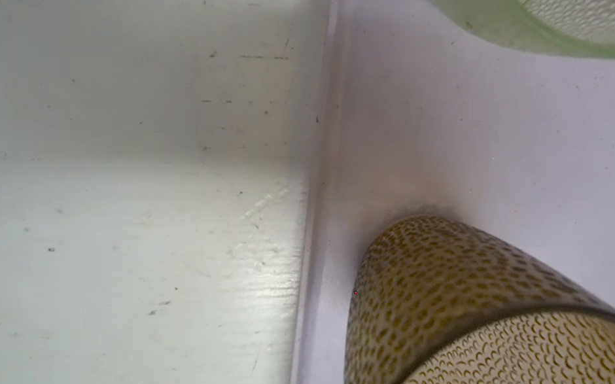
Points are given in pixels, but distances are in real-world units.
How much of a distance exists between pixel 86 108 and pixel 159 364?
3.91 inches

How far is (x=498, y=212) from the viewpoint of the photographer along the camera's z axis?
0.171 metres

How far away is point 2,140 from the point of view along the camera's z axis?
0.172 meters

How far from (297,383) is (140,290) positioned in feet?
0.238

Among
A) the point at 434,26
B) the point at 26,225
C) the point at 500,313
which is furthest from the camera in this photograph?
the point at 26,225

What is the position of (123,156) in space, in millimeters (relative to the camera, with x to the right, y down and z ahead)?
(-66, -13, 172)

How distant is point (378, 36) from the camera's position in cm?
15.7

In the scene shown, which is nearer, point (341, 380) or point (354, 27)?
point (354, 27)

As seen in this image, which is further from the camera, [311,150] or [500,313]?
[311,150]

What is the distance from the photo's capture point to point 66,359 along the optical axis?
0.631ft

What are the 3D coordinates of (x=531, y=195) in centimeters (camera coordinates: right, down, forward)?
(9.1, 0.1, 16.9)

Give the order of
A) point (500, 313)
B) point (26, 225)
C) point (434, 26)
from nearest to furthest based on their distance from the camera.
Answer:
point (500, 313)
point (434, 26)
point (26, 225)

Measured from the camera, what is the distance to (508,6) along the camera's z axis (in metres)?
0.083

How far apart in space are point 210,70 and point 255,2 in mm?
28

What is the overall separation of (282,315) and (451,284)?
10.4cm

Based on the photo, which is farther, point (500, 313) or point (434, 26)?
point (434, 26)

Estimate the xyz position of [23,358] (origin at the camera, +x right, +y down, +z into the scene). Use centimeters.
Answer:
(-11.1, 6.2, 19.2)

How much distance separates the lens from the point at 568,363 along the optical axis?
0.118 m

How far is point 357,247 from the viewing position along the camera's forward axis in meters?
0.176

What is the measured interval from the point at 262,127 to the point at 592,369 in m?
0.128

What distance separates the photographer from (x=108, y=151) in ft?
0.565

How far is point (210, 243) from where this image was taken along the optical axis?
0.592ft

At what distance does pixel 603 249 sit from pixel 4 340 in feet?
0.804
